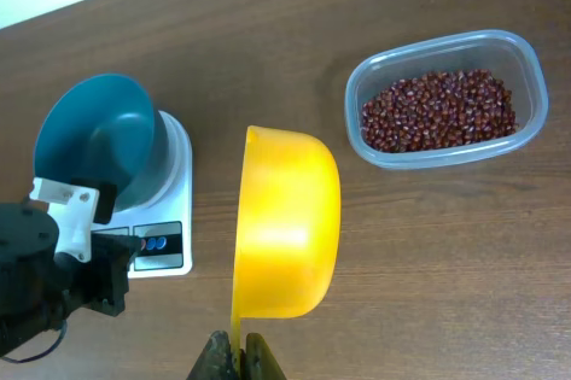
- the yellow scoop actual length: 0.05 meters.
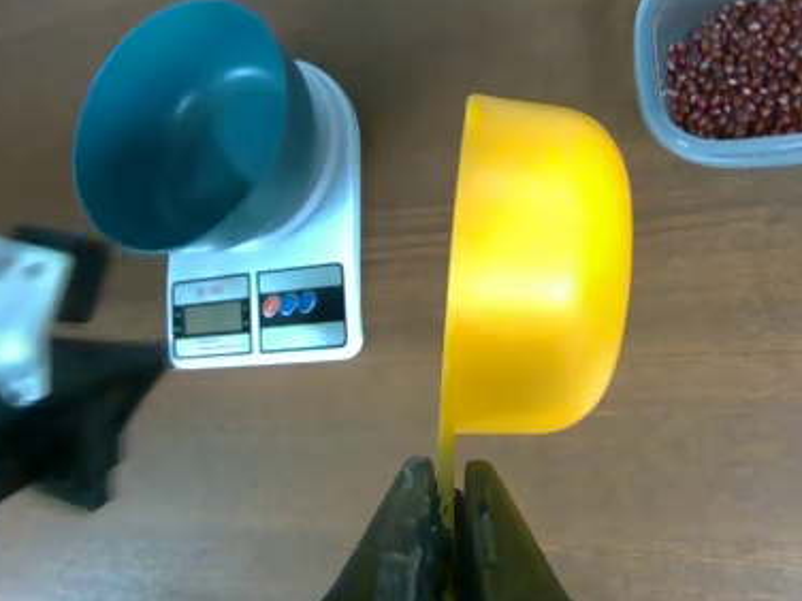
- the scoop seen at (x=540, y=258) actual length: 0.05 meters.
